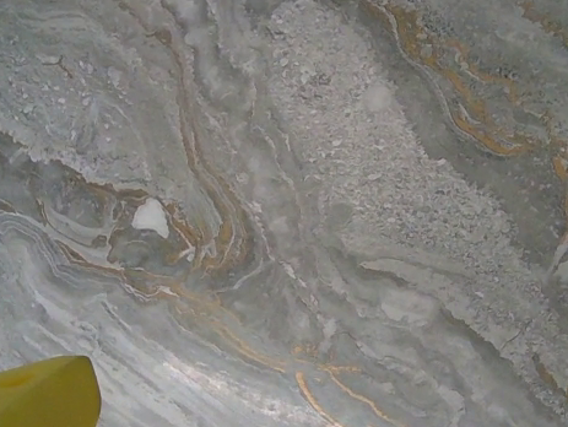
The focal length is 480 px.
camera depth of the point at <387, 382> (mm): 212
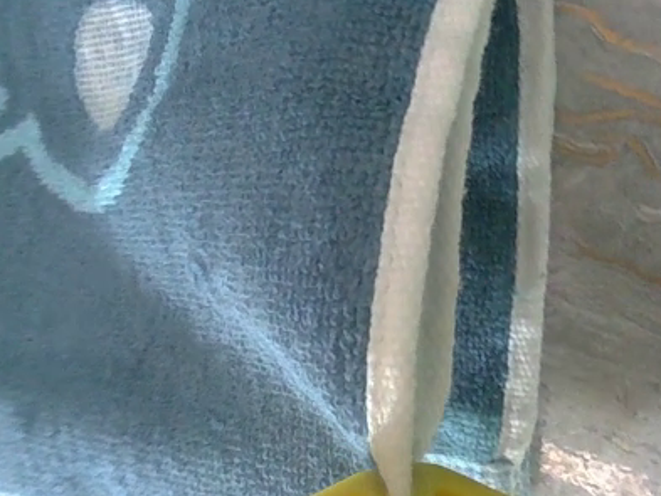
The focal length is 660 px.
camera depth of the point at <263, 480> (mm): 119
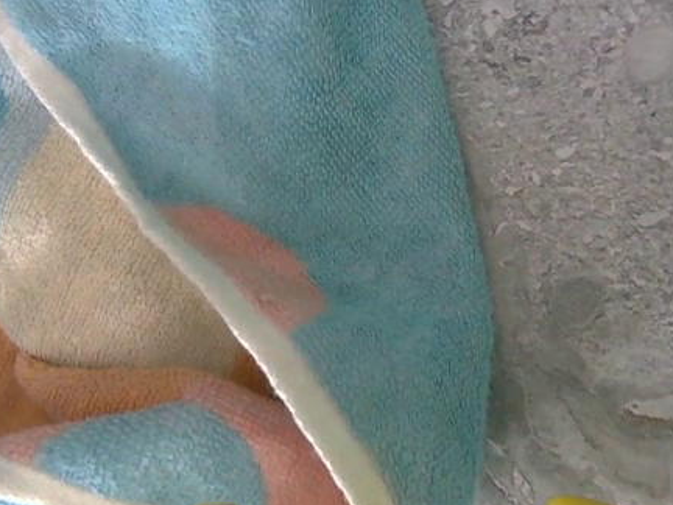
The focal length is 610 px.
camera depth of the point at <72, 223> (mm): 139
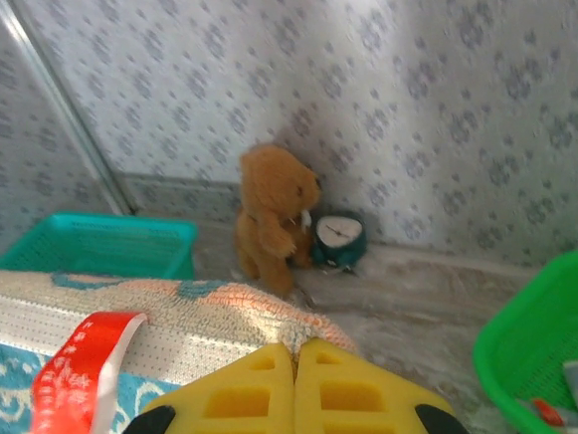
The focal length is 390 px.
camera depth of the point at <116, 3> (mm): 587
